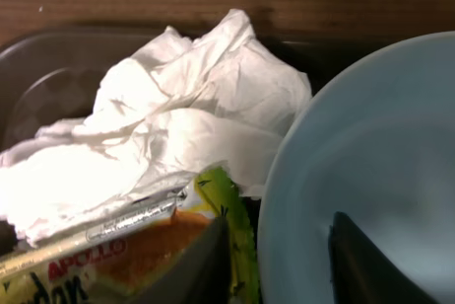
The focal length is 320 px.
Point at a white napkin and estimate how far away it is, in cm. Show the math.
Location: (202, 100)
Endpoints: (48, 236), (279, 61)
Span in pixels = √((279 − 48)² + (236 − 61)²) = 290 px
True span ≈ 10.2 cm
Depth = focal length × true span / span in pixels = 320 × 10.2 / 290 = 11.3 cm
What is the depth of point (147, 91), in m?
0.114
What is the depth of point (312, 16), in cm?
15.1
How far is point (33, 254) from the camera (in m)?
0.114
